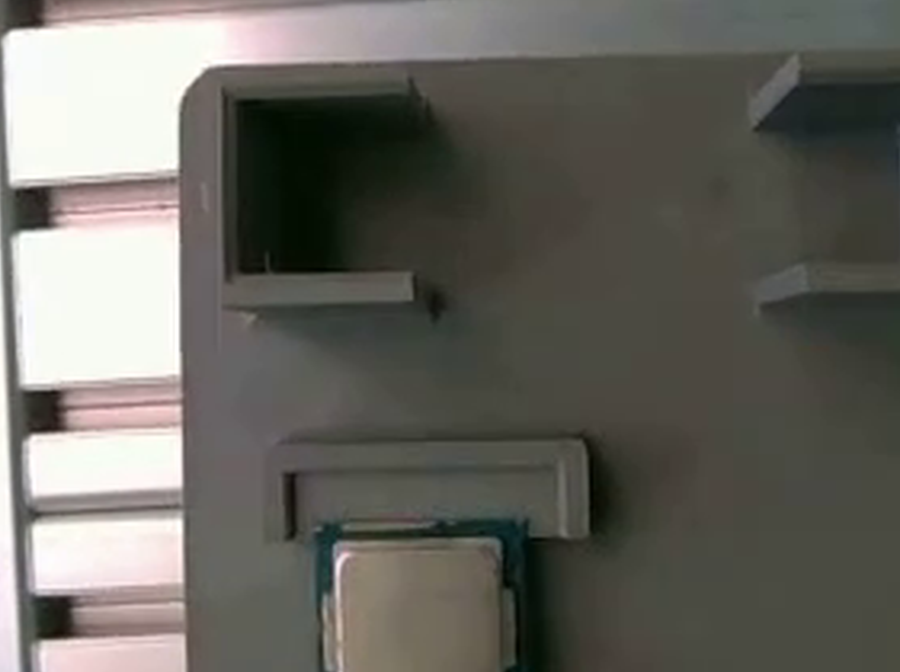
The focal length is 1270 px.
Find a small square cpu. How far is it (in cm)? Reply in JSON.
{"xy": [424, 603], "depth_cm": 22.3}
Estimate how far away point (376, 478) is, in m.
0.229
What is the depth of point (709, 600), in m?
0.235
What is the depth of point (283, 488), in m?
0.226
